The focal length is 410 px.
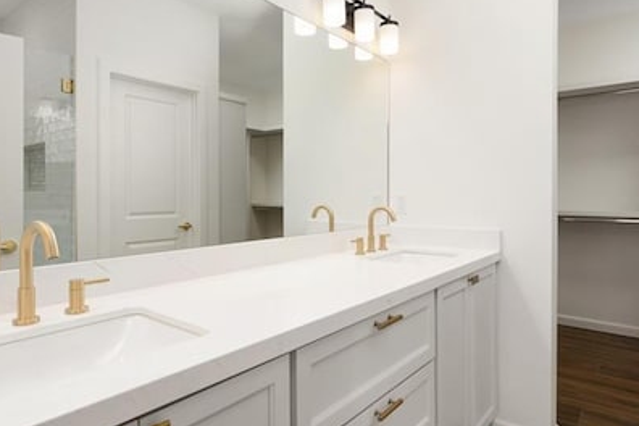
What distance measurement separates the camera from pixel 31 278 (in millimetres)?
936

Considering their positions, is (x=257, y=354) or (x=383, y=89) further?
(x=383, y=89)

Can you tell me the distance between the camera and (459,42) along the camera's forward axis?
6.89 feet

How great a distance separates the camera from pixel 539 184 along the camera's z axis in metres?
1.87

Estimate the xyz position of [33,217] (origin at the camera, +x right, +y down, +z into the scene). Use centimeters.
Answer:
(-72, 1, 107)

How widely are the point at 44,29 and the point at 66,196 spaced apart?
44 cm

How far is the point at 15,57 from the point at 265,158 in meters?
0.87

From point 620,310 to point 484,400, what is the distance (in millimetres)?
2318

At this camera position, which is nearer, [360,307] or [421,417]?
[360,307]

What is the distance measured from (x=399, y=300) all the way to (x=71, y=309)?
86 centimetres

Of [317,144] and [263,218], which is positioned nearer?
[263,218]

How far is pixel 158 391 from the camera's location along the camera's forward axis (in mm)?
652

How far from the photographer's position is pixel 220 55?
1.51 metres

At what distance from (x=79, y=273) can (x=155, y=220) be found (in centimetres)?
27

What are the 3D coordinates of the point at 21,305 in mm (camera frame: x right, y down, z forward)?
(-647, 199, 929)

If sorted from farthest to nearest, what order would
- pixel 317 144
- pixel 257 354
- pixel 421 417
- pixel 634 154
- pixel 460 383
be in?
pixel 634 154 → pixel 317 144 → pixel 460 383 → pixel 421 417 → pixel 257 354

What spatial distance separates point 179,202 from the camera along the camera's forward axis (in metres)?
1.40

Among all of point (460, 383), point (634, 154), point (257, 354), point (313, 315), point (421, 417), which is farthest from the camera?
point (634, 154)

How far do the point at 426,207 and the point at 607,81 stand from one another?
215 cm

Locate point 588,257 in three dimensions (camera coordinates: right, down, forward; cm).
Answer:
(233, 38, 354)

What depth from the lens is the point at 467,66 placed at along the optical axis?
208 centimetres

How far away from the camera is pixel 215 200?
1.51m

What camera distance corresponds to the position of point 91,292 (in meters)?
1.17
